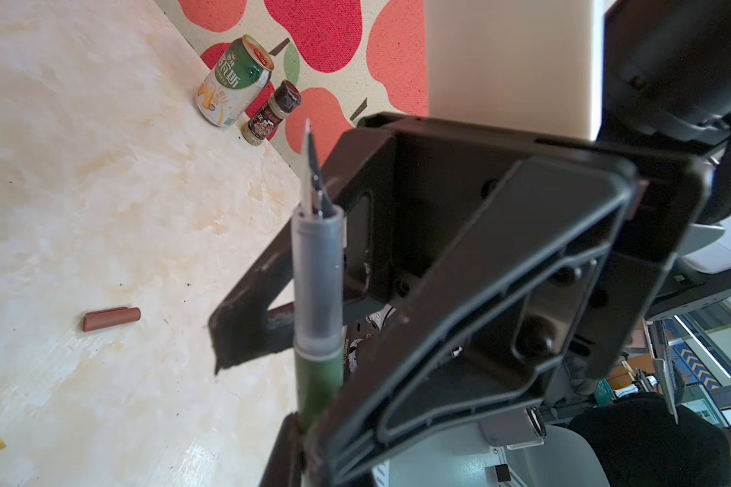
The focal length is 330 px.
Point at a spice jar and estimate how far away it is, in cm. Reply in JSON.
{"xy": [270, 111], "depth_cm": 52.0}
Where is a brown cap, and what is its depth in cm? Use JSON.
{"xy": [111, 318], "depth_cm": 26.4}
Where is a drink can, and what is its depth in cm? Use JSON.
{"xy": [233, 81], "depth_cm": 44.6}
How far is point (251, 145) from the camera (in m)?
0.555
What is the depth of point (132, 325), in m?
0.283
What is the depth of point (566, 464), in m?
1.243
